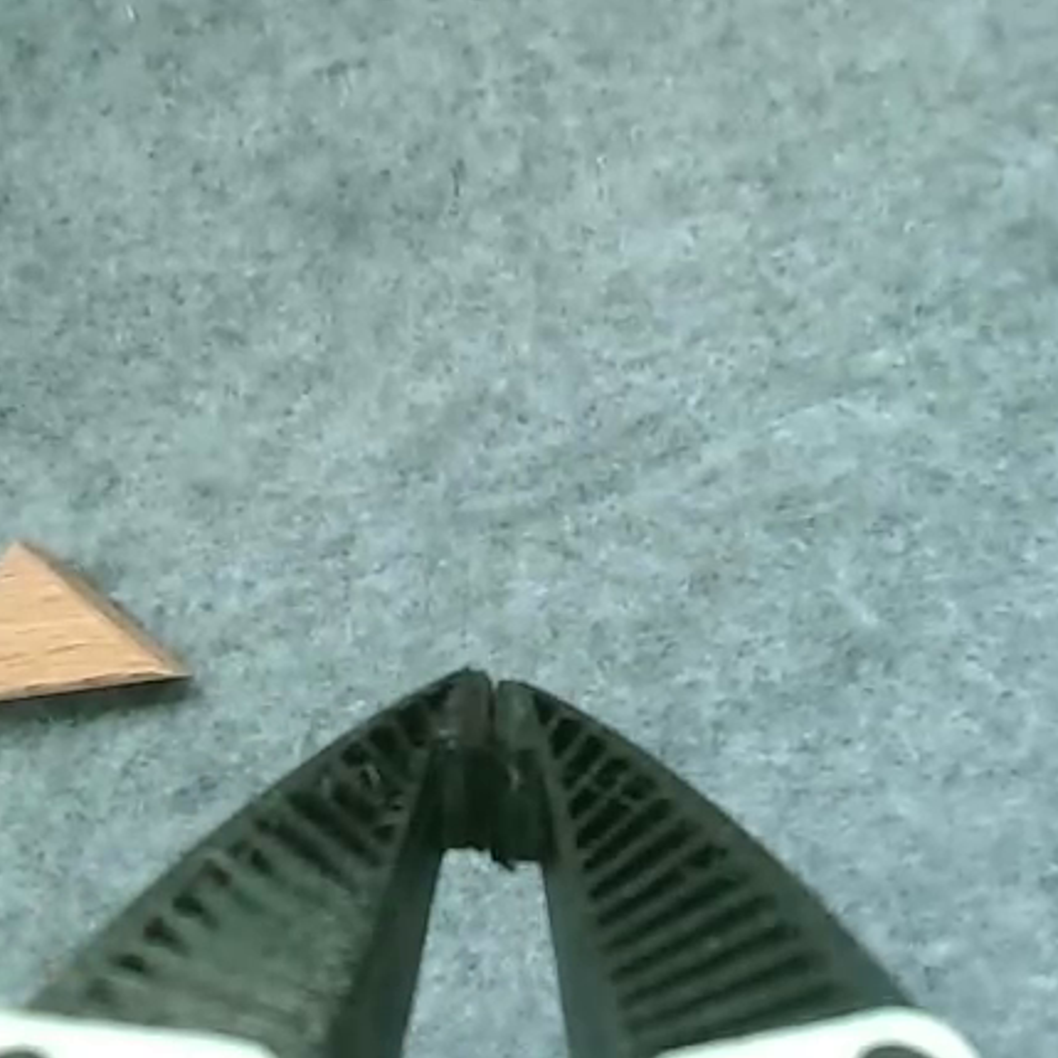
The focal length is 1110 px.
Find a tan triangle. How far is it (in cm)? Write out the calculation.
Location: (35, 630)
Edges: (17, 543), (36, 695)
Size in the image = sqrt((36 - 17)^2 + (695 - 543)^2) = 153 px
True size ≈ 2.4 cm
Depth = focal length * true size / size in the image = 1110 * 2.4 / 153 = 17.4 cm
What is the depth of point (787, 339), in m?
0.178
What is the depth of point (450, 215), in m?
0.189
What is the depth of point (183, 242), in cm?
19.4
